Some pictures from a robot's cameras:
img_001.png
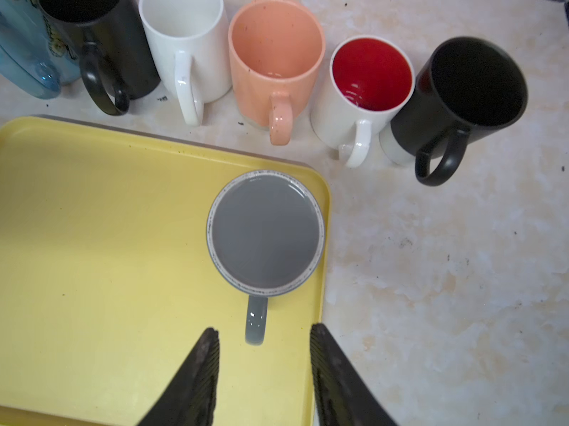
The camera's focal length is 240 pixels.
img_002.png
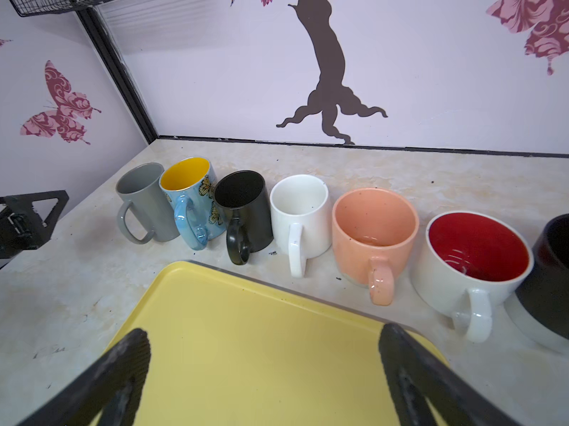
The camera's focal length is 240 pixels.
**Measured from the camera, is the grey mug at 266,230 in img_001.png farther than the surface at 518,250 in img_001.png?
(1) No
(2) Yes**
(1)

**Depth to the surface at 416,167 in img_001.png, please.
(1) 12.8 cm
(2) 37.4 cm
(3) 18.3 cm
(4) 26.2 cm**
(4)

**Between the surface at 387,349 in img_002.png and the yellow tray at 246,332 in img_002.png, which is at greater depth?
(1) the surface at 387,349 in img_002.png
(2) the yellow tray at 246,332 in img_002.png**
(2)

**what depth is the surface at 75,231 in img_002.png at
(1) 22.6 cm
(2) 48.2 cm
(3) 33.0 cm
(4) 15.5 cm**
(2)

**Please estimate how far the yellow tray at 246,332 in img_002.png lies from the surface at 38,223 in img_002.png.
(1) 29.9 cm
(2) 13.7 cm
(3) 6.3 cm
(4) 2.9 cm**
(1)

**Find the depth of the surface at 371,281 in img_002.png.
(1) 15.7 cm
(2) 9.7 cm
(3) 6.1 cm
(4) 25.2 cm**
(4)

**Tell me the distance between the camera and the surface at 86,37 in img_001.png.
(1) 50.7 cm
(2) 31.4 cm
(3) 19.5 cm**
(3)

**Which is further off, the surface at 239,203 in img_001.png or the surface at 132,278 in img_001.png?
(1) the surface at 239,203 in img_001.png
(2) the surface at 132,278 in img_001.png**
(2)

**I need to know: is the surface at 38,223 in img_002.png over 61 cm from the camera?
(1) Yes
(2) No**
(2)

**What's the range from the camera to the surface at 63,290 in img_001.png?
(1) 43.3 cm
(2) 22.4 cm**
(2)

